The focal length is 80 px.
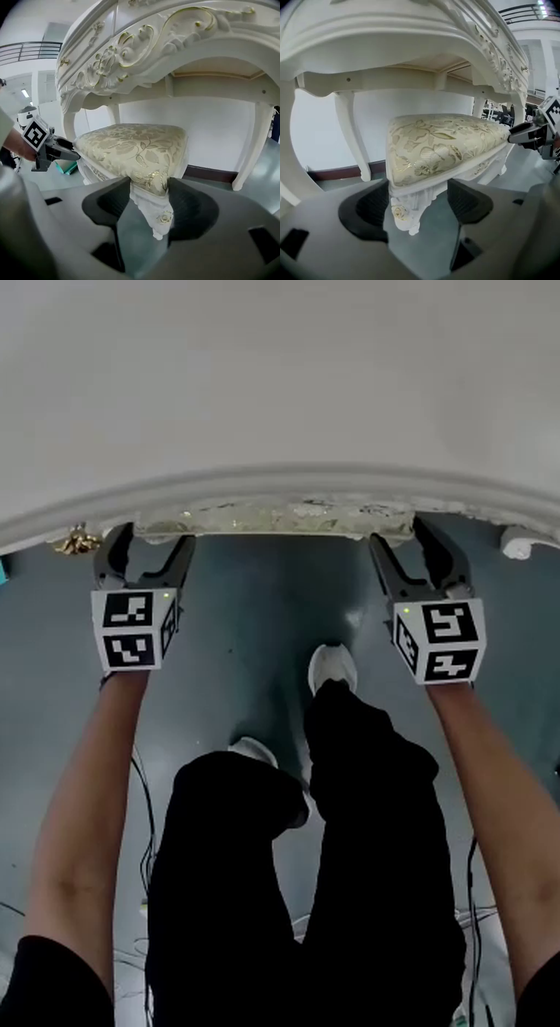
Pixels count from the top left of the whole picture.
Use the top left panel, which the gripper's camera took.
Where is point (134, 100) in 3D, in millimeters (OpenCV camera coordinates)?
(-38, -234, 470)

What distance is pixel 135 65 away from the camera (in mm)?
67

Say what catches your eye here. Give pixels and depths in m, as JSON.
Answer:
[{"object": "cushion", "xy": [134, 145], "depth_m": 0.126}]

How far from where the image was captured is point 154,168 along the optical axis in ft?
0.314

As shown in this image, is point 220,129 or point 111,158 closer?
point 111,158

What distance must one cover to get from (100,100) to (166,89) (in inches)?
17.09

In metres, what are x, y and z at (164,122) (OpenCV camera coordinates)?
(0.152, -0.107, 0.488)

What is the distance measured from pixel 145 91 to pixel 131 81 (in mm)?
356

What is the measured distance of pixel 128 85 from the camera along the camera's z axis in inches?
4.03

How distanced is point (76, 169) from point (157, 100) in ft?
2.964

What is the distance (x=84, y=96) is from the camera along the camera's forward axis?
0.206 meters

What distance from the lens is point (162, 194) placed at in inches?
3.23

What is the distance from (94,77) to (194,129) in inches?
18.87

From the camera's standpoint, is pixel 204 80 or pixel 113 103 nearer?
pixel 204 80

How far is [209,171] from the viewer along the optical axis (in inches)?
16.38

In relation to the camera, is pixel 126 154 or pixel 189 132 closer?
pixel 126 154

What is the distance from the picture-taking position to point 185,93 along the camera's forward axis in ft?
0.945

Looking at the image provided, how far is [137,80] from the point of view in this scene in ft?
0.295
